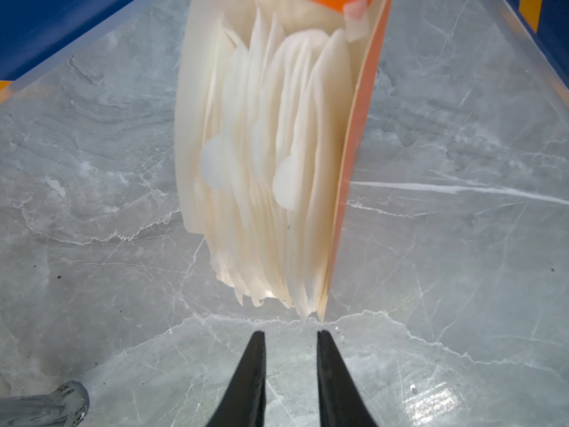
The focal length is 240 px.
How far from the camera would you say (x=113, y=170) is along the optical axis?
0.21 meters

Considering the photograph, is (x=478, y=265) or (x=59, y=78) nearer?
(x=478, y=265)

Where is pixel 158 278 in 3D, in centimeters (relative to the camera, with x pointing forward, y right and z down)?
(20.3, -10.3, 5.0)

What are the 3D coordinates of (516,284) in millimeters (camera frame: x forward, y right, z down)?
(163, 165, 47)

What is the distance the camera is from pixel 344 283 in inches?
7.08

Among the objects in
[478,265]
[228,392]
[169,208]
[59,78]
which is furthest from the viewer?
[59,78]

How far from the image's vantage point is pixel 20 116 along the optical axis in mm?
232

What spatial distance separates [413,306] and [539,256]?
0.09m

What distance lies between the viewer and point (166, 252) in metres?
0.20

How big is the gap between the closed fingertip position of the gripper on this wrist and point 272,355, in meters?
0.10

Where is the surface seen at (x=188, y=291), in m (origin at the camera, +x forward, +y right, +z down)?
(0.198, -0.076, 0.058)

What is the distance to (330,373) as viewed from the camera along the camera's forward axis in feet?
0.23

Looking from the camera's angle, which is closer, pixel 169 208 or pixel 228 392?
pixel 228 392

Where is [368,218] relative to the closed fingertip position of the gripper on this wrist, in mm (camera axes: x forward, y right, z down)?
(84, 60, -45)

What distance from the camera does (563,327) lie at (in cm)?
15.7

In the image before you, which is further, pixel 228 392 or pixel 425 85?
pixel 425 85

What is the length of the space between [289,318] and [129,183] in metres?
0.17

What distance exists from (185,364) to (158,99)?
0.21m

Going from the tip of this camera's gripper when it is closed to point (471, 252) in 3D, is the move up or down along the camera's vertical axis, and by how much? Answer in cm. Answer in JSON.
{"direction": "up", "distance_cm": 2.2}

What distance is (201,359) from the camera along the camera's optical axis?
0.635 feet

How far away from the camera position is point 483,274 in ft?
0.55

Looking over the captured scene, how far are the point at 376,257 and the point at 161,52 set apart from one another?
24.5cm

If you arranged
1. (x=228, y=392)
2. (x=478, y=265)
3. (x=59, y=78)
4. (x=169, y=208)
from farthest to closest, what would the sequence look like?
(x=59, y=78) > (x=169, y=208) > (x=478, y=265) > (x=228, y=392)

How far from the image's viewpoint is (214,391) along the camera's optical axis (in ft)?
0.62

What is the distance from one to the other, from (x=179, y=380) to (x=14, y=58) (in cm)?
32.6

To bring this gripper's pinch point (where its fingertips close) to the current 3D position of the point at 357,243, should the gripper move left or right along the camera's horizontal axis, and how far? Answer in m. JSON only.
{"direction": "right", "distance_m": 0.052}

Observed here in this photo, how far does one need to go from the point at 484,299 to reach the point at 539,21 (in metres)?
0.24
